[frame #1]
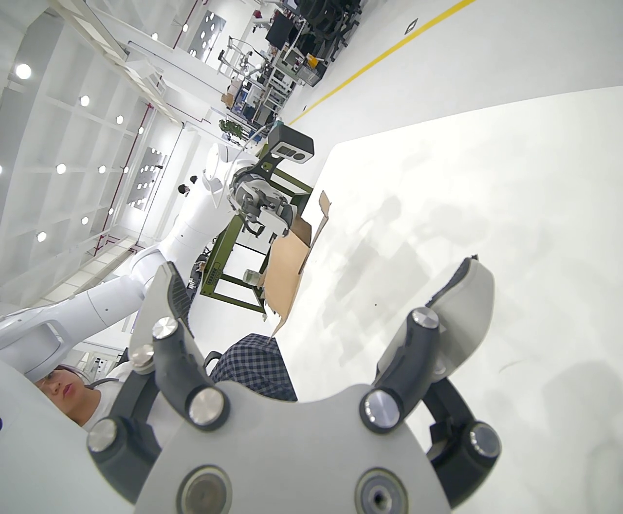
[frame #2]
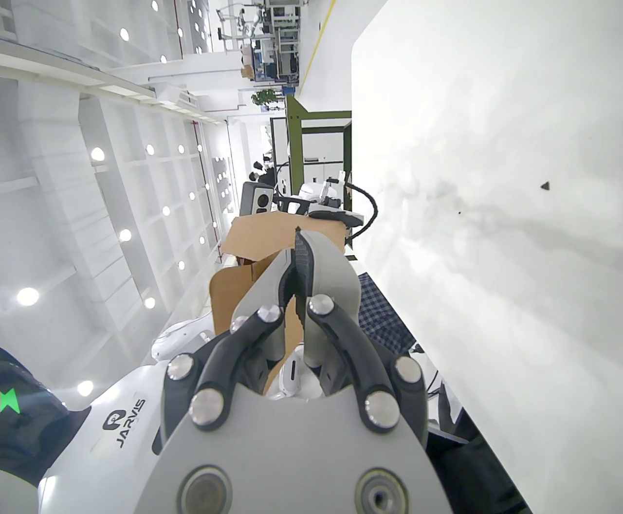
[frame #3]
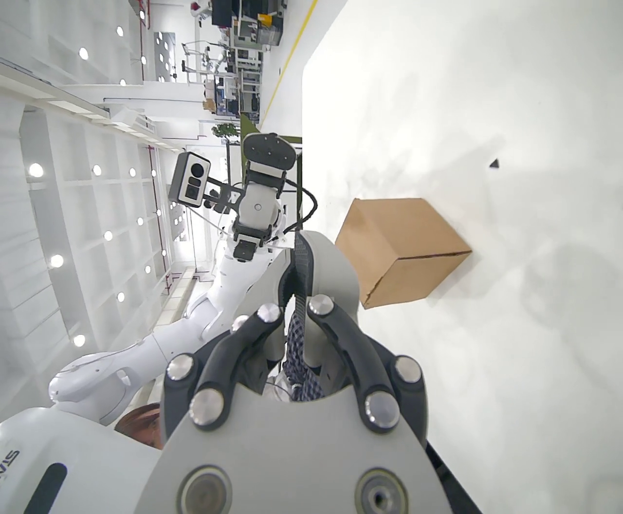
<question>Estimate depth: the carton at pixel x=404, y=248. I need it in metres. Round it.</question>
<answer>0.2m</answer>
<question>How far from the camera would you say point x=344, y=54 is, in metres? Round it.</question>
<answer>0.4m</answer>
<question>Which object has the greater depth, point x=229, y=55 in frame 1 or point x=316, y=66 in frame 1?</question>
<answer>point x=229, y=55 in frame 1</answer>
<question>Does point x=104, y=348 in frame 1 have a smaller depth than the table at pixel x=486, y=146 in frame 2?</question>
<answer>no</answer>
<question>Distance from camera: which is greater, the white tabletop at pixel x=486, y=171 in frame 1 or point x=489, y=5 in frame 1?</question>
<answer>point x=489, y=5 in frame 1</answer>
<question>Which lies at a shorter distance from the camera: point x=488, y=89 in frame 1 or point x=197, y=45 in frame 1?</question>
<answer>point x=488, y=89 in frame 1</answer>
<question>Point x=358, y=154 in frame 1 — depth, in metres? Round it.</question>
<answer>0.6m</answer>
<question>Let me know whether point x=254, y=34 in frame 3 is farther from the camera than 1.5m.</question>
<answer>yes</answer>
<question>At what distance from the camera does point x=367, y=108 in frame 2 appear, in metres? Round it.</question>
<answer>0.5m</answer>
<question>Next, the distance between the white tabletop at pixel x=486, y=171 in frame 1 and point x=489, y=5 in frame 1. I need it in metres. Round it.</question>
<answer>1.6m</answer>
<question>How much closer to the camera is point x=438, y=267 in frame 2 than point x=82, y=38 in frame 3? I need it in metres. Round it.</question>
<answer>3.2m</answer>
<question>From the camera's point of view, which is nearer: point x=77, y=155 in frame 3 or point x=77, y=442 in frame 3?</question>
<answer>point x=77, y=442 in frame 3</answer>
